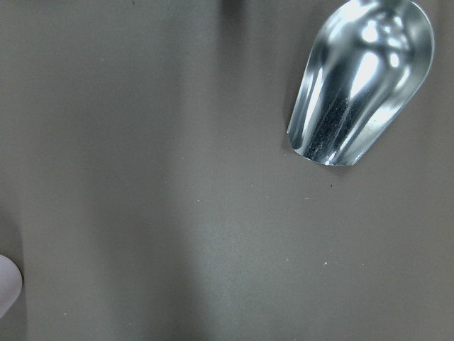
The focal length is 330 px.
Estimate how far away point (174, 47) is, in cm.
29.8
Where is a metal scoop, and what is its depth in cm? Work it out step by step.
Pixel: (362, 78)
Edge pixels: (307, 61), (411, 98)
Size in pixels = sqrt((411 - 307)**2 + (98 - 61)**2) = 110 px
Real size ~ 9.7 cm
Distance from the camera = focal length * real size / size in pixels = 330 * 9.7 / 110 = 29.1 cm
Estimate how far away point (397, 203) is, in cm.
32.3
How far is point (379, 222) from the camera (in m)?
0.325
